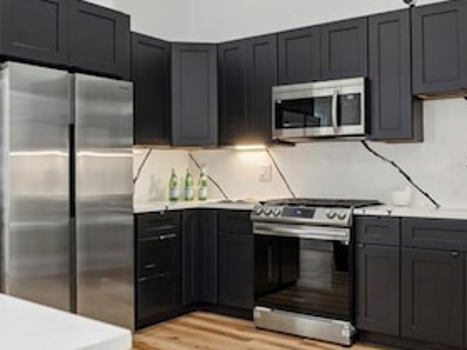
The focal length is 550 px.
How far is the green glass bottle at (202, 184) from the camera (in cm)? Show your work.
Edge pixels: (202, 168), (202, 200)
Physical size ≈ 30.4 cm
Size in pixels = 200 - 168 = 32 px
Depth = focal length × physical size / size in pixels = 550 × 30.4 / 32 = 522.5 cm
